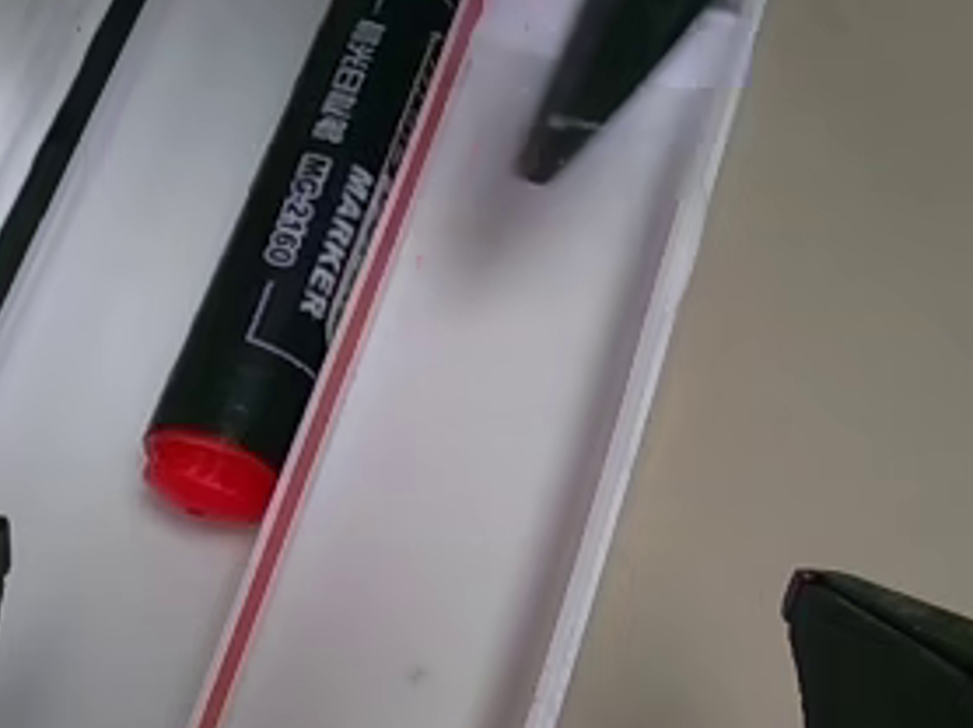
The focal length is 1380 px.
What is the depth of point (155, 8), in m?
0.204
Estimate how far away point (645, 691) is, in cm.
17.1
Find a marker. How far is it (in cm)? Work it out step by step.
Pixel: (229, 411)
Opposite edges: (285, 114), (399, 159)
Span in the image = √((399 - 285)² + (159 - 114)²) = 123 px
Real span ≈ 1.6 cm
Distance = focal length · real span / span in the image = 1380 · 1.6 / 123 = 18.0 cm
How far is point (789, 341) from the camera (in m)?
0.186
